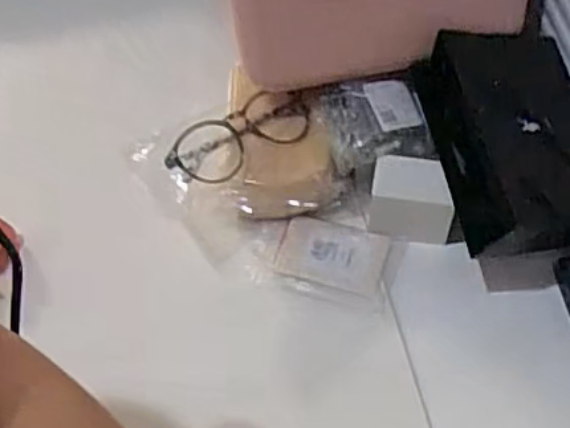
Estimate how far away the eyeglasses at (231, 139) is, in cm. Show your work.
Edge pixels: (170, 170), (310, 100)
True span ≈ 13.3 cm
Span in the image = √((310 - 170)² + (170 - 100)²) = 157 px
Focal length ≈ 760 px
Depth = focal length · true span / span in the image = 760 · 13.3 / 157 = 64.4 cm
